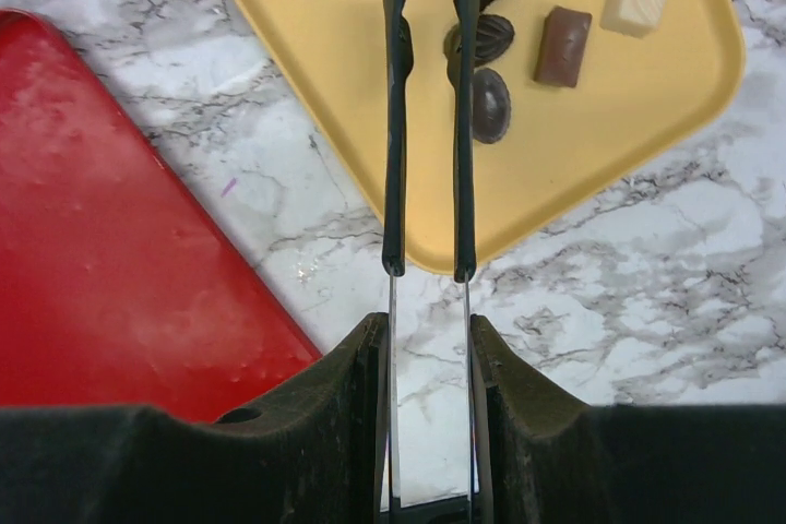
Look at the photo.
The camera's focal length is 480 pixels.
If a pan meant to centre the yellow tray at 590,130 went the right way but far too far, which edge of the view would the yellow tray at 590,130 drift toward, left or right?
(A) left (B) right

A

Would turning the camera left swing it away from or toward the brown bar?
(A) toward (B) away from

B

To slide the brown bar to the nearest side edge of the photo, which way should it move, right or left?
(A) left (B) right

B

